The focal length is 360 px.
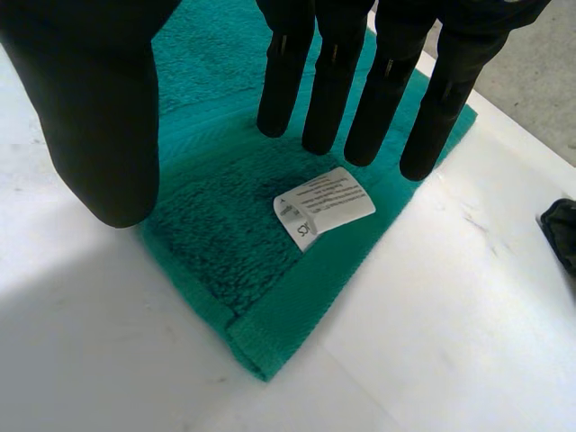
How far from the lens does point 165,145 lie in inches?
5.69

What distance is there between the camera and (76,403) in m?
0.081

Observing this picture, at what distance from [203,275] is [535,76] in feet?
1.869

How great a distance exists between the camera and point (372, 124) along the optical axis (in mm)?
145

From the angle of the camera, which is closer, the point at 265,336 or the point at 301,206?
the point at 265,336

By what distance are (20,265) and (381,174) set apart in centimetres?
17.4

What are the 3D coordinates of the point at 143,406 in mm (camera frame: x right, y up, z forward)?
(-35, -48, 86)

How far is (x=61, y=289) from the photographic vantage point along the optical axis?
3.68 inches

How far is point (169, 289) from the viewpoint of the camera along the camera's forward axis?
0.349 ft

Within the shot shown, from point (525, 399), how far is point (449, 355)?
0.040m

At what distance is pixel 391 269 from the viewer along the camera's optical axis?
0.161m

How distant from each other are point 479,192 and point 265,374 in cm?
22.9

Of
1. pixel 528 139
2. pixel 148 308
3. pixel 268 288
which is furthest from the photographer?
pixel 528 139

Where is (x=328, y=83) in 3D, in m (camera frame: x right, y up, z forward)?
(0.018, 0.053, 0.144)

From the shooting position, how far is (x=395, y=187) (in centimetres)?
20.6

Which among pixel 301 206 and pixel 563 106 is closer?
pixel 301 206

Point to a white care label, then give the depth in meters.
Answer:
[324,205], 0.155 meters

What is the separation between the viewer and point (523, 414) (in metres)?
0.143
